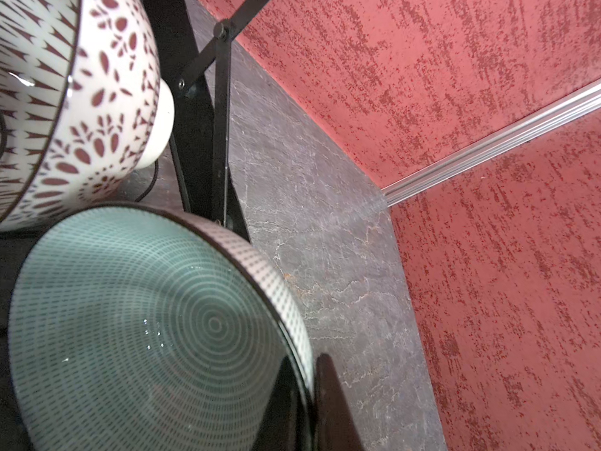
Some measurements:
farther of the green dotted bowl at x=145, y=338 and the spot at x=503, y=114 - The spot at x=503, y=114
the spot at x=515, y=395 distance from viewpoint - 47cm
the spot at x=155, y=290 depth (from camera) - 13cm
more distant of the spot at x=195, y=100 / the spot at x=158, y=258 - The spot at x=195, y=100
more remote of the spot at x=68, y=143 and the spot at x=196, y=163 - The spot at x=196, y=163
